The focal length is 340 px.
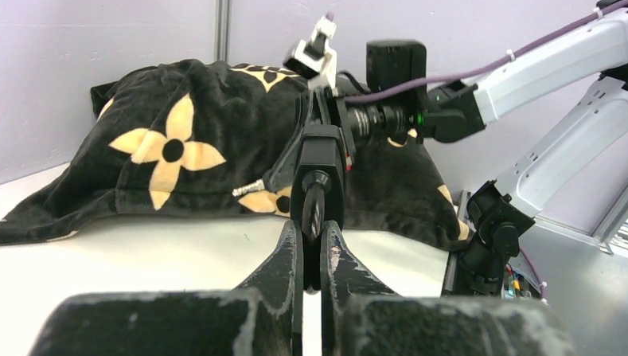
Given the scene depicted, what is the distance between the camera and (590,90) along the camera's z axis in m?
0.43

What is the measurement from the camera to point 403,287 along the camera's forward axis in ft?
1.69

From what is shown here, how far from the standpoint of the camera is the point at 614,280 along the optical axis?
0.62 metres

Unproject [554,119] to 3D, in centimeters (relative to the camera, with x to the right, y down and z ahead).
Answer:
(50.6, -12.4, 71.1)

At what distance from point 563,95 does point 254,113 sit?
623mm

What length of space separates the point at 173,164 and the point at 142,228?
0.12 metres

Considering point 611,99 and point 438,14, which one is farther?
point 438,14

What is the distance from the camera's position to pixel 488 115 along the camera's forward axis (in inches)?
16.06

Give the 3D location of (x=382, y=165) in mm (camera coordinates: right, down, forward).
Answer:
(118, -22, 593)

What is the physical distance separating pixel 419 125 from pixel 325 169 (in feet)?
0.99

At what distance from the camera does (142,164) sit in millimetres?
495

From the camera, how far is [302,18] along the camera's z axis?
0.86 m

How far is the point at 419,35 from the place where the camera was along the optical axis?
30.02 inches

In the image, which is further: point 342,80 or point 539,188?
point 539,188

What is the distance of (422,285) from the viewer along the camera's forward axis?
0.53 meters

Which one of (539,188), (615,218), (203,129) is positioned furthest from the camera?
(615,218)

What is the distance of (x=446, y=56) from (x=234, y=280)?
2.092 ft

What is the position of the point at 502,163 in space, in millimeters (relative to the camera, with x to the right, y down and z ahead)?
(436, -33, 785)

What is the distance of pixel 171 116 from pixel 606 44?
55.1 cm

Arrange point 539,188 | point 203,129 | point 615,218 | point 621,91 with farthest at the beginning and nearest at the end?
point 615,218, point 203,129, point 539,188, point 621,91

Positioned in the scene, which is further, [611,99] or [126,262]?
[126,262]

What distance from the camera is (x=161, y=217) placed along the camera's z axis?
22.12 inches

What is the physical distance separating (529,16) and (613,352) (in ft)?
1.96
